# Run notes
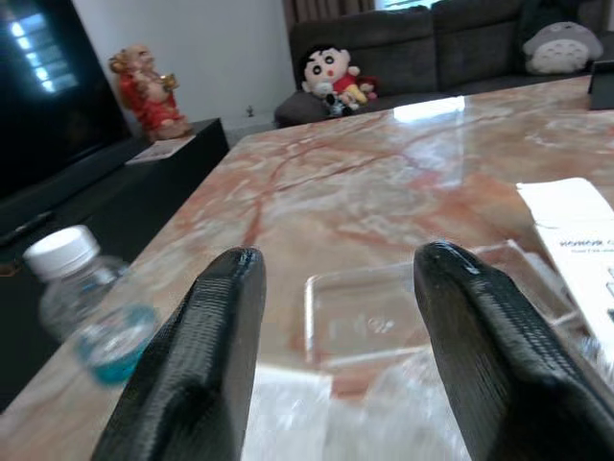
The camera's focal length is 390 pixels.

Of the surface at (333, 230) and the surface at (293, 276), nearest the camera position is the surface at (293, 276).
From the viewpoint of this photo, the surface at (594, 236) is 26cm away.
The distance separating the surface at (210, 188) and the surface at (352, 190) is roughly 24cm.
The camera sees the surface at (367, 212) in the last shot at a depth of 42cm.
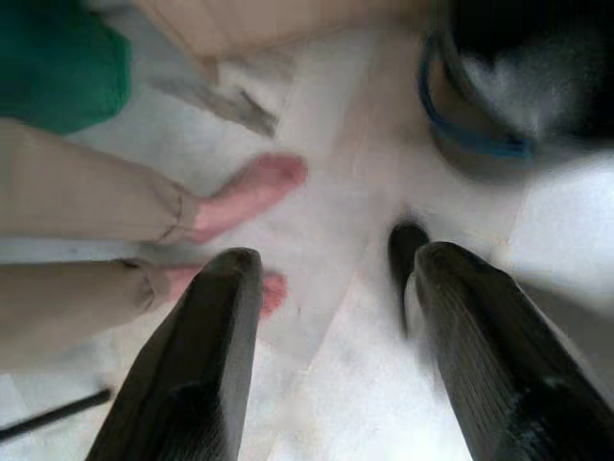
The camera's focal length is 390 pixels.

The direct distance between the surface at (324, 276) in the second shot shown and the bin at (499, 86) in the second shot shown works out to 40cm.
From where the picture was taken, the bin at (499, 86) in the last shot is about 59cm away.
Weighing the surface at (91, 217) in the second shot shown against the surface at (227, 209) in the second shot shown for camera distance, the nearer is the surface at (91, 217) in the second shot shown.
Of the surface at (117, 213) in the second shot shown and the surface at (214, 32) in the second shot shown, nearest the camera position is the surface at (117, 213) in the second shot shown.
